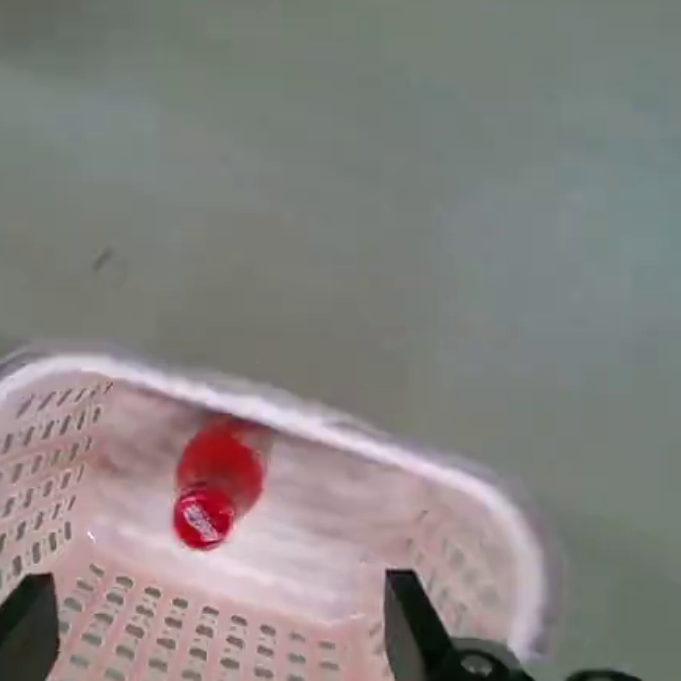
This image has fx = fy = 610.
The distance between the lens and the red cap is 36.0 cm.
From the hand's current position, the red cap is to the left.
